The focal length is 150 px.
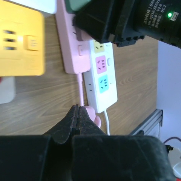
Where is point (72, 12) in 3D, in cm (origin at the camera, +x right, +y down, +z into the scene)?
(-2.7, -12.1, 22.8)

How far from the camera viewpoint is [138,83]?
0.525 meters

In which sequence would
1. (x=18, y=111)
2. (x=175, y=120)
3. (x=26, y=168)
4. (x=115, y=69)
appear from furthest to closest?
(x=175, y=120) > (x=115, y=69) > (x=18, y=111) > (x=26, y=168)

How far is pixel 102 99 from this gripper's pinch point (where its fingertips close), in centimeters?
17.6

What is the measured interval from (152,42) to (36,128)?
1.755ft

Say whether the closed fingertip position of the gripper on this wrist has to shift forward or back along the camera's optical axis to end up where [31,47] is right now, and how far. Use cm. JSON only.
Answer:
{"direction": "back", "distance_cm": 2.0}

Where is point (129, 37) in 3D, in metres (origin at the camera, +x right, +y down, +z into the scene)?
(0.050, -0.069, 0.193)

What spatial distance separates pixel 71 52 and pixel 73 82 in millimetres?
66

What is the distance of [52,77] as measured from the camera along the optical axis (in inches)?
10.00

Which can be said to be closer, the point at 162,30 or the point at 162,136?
the point at 162,30

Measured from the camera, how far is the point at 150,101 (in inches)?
25.02

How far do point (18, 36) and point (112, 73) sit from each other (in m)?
0.242

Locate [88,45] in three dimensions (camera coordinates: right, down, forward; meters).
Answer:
(-0.003, -0.084, 0.274)

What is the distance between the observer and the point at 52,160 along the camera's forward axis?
4.6 centimetres

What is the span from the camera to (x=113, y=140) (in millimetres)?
34

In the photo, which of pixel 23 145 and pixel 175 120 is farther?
pixel 175 120

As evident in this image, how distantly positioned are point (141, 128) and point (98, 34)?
48.6cm

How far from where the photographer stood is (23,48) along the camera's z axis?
0.413 ft

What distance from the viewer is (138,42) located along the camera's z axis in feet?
1.618

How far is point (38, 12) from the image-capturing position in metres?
0.133

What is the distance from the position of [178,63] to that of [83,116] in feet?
2.138

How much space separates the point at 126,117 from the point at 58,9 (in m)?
0.370

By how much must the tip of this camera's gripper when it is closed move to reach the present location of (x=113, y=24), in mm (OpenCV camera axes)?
(41, -101, 36)

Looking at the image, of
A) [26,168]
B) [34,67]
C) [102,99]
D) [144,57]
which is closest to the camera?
[26,168]

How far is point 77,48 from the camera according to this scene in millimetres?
256

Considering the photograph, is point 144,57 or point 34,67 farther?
point 144,57

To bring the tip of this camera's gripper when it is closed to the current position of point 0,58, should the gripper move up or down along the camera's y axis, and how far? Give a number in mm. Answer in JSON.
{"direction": "up", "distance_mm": 44}
